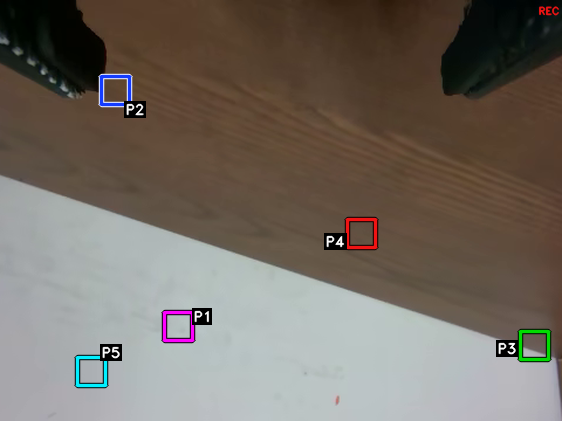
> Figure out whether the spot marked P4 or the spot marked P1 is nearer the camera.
For the spot marked P1 versus the spot marked P4, closer to the camera is the spot marked P4.
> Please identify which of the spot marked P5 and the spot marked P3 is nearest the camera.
Checking the spot marked P5 against the spot marked P3, the one with less depth is the spot marked P5.
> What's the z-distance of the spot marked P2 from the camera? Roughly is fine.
Seen from the camera, the spot marked P2 lies at a depth of 36 cm.
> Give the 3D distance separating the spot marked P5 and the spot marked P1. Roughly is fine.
The real-world distance between the spot marked P5 and the spot marked P1 is approximately 12 cm.
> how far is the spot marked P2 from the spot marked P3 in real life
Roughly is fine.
The actual distance between the spot marked P3 and the spot marked P2 is close to 69 cm.
